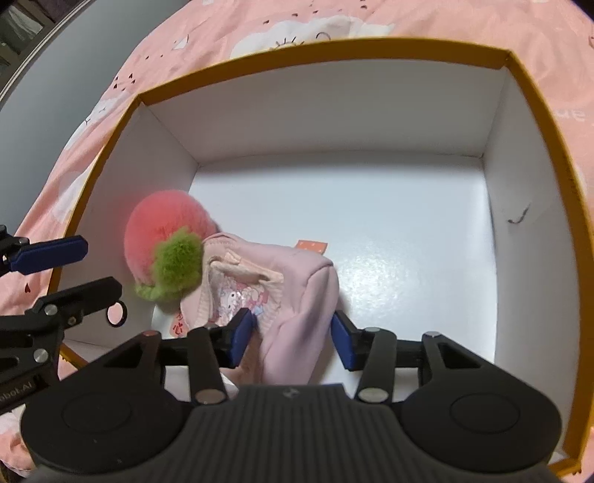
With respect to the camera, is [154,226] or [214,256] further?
[154,226]

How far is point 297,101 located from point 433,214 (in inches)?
5.48

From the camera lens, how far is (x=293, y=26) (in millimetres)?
302

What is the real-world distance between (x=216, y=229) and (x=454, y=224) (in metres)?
0.210

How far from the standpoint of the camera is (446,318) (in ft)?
0.566

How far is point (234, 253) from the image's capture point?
0.158 metres

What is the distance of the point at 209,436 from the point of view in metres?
0.043

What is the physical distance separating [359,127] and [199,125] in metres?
0.146

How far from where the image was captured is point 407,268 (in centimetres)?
19.5

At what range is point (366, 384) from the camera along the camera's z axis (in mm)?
63

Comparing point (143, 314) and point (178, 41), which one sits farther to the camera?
point (178, 41)

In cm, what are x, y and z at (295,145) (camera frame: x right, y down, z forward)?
(0.3, -9.8, 24.6)

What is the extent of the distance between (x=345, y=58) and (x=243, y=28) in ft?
1.079

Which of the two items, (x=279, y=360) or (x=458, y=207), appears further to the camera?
(x=458, y=207)

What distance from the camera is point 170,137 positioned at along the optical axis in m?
0.250

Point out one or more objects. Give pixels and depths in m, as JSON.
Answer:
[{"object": "box", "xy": [390, 260], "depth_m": 0.201}, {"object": "pink pouch", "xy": [282, 294], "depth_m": 0.135}]

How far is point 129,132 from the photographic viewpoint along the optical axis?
198 mm

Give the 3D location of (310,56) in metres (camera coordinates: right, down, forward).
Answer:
(0.013, -0.130, 0.153)
